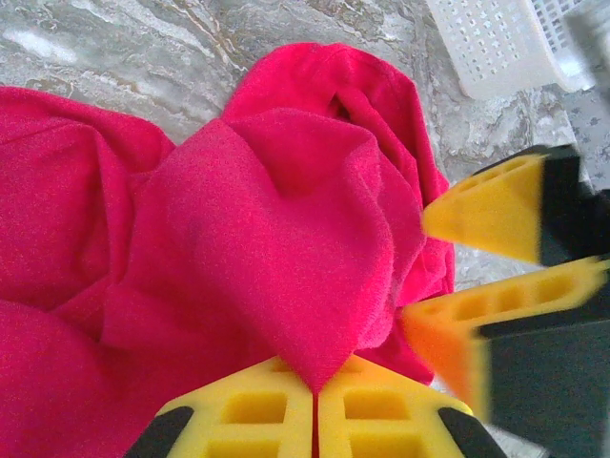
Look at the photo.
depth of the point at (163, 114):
9 inches
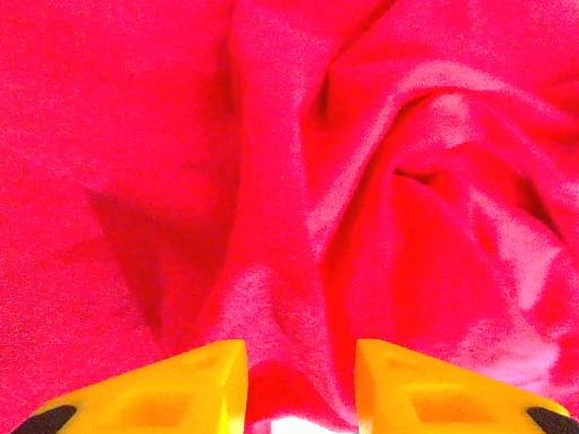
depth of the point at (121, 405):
3 inches
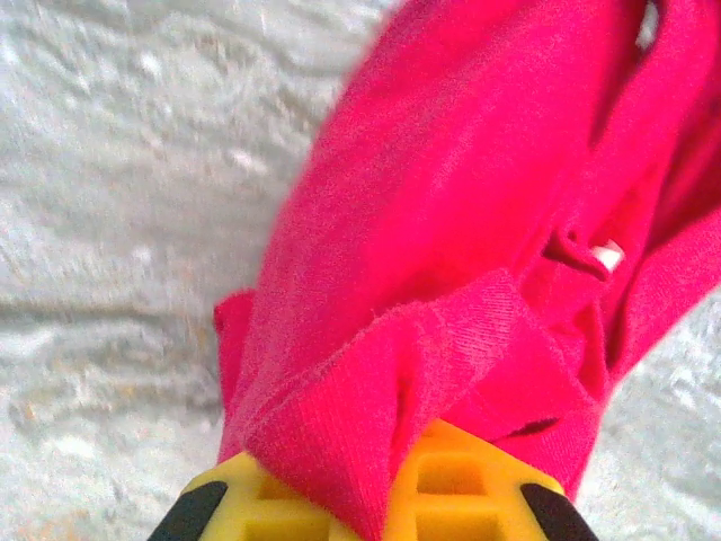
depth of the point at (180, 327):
11 inches
